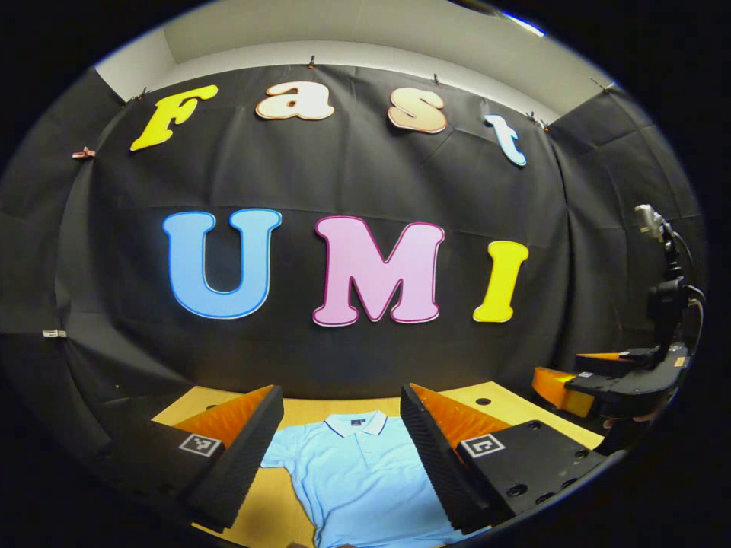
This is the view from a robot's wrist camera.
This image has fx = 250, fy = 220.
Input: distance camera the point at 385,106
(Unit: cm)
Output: It's about 59.5 cm away.
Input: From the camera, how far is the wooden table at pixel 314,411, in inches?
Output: Roughly 23.5 in from the viewpoint.
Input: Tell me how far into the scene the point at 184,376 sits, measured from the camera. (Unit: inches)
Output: Looks like 22.3 in.
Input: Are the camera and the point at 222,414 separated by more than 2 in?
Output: yes
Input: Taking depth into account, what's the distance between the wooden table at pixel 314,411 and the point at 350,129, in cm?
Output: Best guess: 91.7 cm.
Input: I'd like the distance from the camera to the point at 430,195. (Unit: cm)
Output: Around 64.3 cm.
